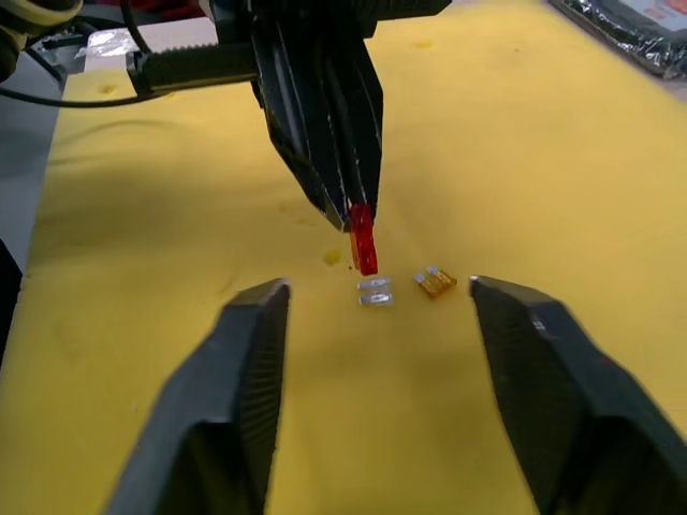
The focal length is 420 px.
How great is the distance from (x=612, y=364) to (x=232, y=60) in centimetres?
14.1

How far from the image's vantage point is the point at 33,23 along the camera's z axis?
0.251 metres

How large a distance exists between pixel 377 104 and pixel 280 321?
0.219ft

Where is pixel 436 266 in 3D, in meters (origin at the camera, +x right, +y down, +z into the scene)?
(0.057, 0.007, 0.258)

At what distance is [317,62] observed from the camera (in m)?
0.125

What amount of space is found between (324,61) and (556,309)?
9.6 centimetres

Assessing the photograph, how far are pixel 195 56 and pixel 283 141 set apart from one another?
57 mm

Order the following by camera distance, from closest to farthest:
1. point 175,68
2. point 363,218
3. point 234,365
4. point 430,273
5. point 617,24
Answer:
point 234,365 → point 363,218 → point 175,68 → point 430,273 → point 617,24

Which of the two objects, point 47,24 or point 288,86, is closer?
point 288,86

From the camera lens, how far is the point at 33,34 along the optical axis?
26.3 cm

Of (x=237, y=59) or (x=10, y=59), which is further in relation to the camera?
(x=10, y=59)

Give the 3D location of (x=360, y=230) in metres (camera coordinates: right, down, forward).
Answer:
(0.004, -0.006, 0.105)

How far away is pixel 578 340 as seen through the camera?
0.068 metres

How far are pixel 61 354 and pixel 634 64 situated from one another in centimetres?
57.3

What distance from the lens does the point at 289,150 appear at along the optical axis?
0.116 meters

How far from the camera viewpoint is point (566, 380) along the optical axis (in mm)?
63

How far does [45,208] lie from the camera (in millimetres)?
294

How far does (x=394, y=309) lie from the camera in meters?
0.233

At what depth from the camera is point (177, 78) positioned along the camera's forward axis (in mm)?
145

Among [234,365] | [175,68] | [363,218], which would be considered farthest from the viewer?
[175,68]

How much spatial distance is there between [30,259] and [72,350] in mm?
86

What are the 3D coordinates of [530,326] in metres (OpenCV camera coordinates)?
(0.033, 0.013, 0.073)

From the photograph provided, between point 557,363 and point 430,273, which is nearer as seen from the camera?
point 557,363
